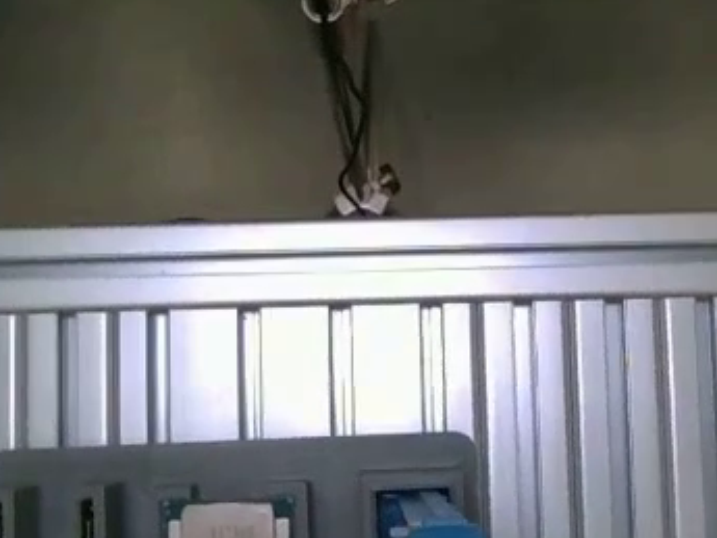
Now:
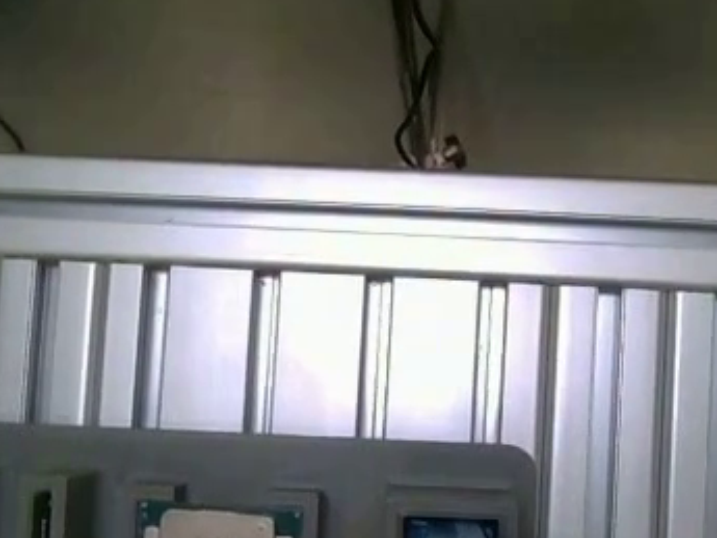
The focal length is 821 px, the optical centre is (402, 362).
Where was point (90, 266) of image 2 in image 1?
[101, 315]
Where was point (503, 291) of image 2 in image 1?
[439, 310]
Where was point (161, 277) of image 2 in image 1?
[160, 319]
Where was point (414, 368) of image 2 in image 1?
[373, 377]
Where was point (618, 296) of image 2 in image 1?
[530, 307]
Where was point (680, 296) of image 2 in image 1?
[578, 303]
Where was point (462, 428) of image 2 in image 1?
[415, 421]
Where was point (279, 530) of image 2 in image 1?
[277, 514]
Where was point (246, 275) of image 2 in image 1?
[231, 312]
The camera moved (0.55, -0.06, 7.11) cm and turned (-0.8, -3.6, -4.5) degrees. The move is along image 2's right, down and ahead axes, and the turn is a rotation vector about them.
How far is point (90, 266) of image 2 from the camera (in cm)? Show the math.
Same point in image 1: (101, 315)
Lens distortion: small
Corrected for the turn = (101, 315) rotated by (0.8, 3.6, 4.5) degrees = (163, 284)
Disparity in x = 163 - 90 = 73 px
Pixels from centre = 163 - 402 = -239 px
Depth = (focal length * move right - pixels from centre * move ahead) / disparity = (821 * 0.55 - (-239) * 7.11) / 73 = (451.55 - (-1699.29)) / 73 = 2150.84 / 73 = 29.5 cm
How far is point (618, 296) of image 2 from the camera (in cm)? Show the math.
Same point in image 1: (530, 307)
Lens distortion: small
Corrected for the turn = (530, 307) rotated by (0.8, 3.6, 4.5) degrees = (588, 307)
Disparity in x = 588 - 618 = -30 px
Pixels from centre = 588 - 402 = 186 px
Depth = (focal length * move right - pixels from centre * move ahead) / disparity = (821 * 0.55 - 186 * 7.11) / (-30) = (451.55 - 1322.46) / (-30) = -870.91 / (-30) = 29.0 cm
